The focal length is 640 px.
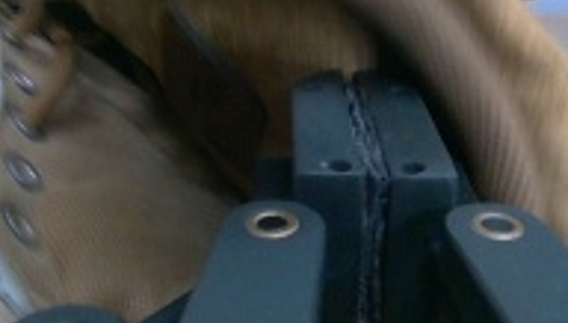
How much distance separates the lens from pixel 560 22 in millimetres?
349

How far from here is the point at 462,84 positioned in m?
0.096

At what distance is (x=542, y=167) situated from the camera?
3.84 inches

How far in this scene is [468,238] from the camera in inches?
2.88

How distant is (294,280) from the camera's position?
67mm

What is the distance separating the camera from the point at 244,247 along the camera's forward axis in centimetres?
7.3
